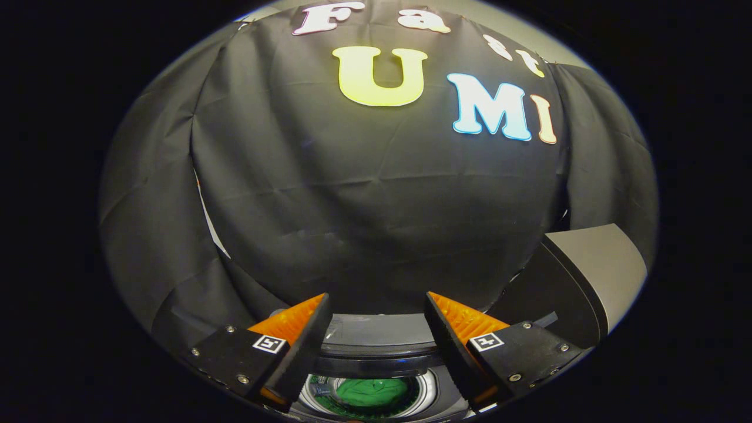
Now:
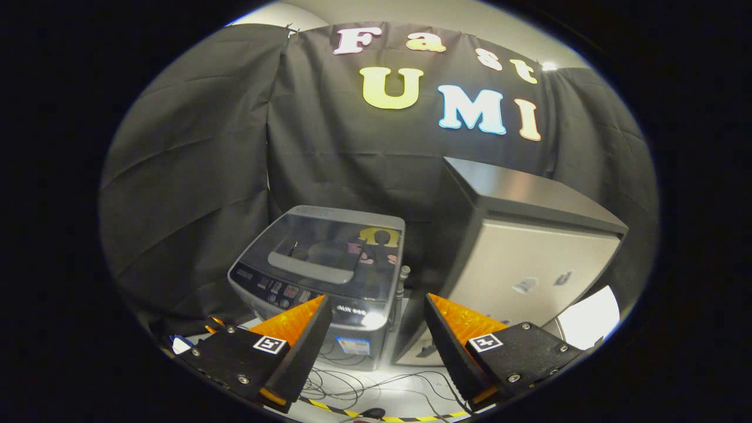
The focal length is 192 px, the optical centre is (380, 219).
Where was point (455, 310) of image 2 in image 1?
on the gripper
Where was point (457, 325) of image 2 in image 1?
on the gripper
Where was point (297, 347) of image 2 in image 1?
on the gripper
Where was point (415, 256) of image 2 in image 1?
hidden
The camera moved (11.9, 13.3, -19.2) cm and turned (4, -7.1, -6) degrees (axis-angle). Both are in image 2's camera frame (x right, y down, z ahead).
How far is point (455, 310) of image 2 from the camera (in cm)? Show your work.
In image 1: it moves with the camera, so can't triangulate
Depth ~ 11.7 cm
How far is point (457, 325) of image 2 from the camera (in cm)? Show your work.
In image 1: it moves with the camera, so can't triangulate
Depth ~ 9.6 cm
